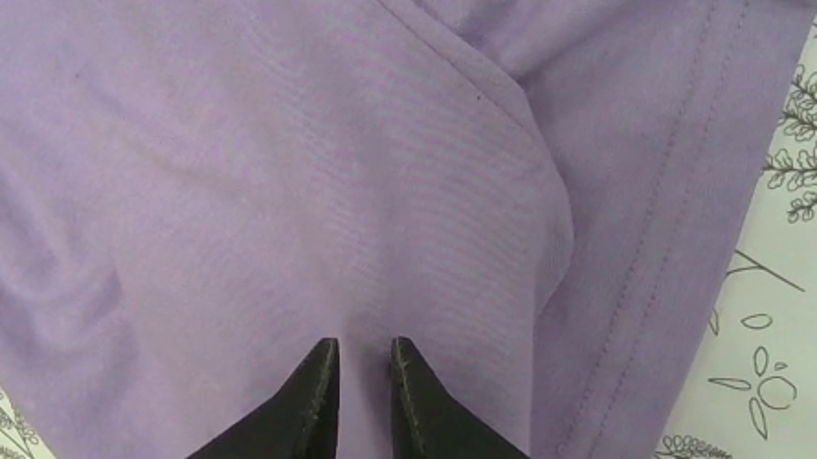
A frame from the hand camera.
1. The cloth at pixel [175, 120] within 100 mm of the fingers' ends?
Options: Yes | No
Yes
